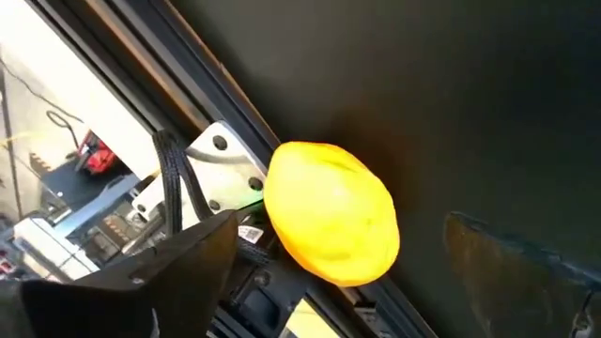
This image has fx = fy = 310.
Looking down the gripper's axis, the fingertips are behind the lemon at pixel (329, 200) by 1.4 cm.
